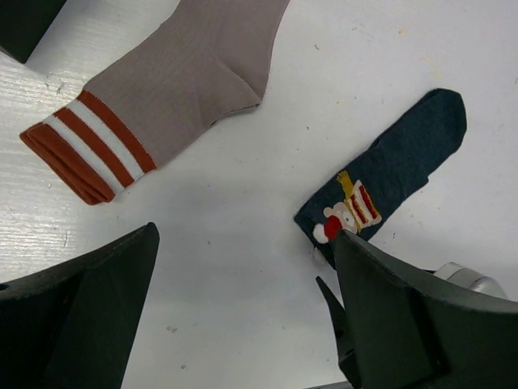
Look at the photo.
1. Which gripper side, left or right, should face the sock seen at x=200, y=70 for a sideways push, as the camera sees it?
Left
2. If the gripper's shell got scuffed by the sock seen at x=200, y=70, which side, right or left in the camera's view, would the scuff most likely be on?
Left
